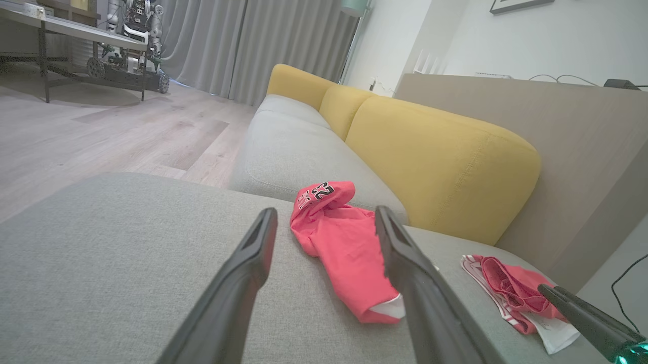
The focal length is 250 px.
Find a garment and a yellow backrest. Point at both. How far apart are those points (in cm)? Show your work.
Garment: pixel (331, 225), depth ≈ 37.4 cm
Yellow backrest: pixel (457, 167), depth ≈ 73.2 cm
Offset in the image plane ≈ 40.7 cm
Depth offset = 73.2 - 37.4 = 35.8 cm
Straight-line distance = sqrt(offset in the image plane^2 + depth offset^2) = sqrt(40.7^2 + 35.8^2) = 54.2 cm
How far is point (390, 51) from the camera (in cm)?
213.6
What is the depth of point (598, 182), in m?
0.632
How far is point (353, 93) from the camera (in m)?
1.917
